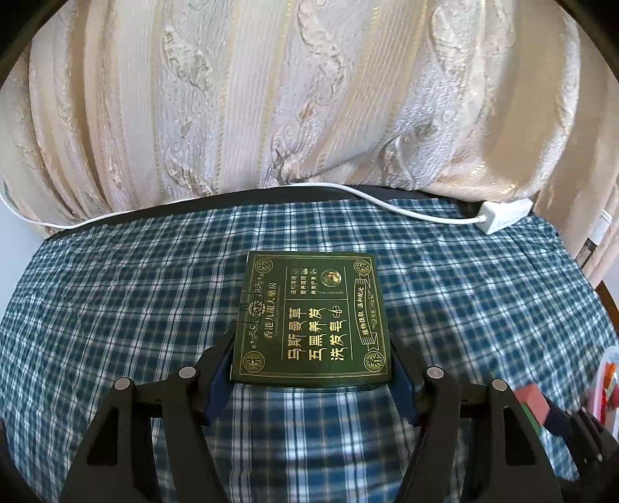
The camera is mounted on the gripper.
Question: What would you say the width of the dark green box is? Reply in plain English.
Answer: Roughly 2.5 in.

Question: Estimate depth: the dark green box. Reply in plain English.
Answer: Close to 3.8 in.

